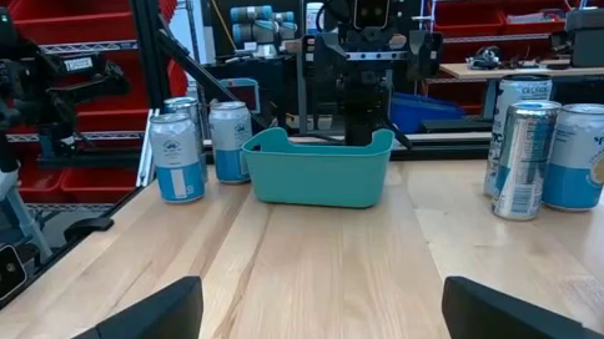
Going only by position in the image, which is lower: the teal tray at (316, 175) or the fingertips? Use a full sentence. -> In the image, the fingertips appear lower than the teal tray at (316, 175).
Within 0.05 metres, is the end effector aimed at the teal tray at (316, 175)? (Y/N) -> N
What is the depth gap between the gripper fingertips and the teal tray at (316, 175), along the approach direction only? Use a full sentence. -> The approach-axis offset between the TCP and the teal tray at (316, 175) is 0.421 metres.
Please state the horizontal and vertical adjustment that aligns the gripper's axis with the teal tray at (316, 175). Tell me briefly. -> The gripper should go 0.030 metres right and 0.074 metres down.
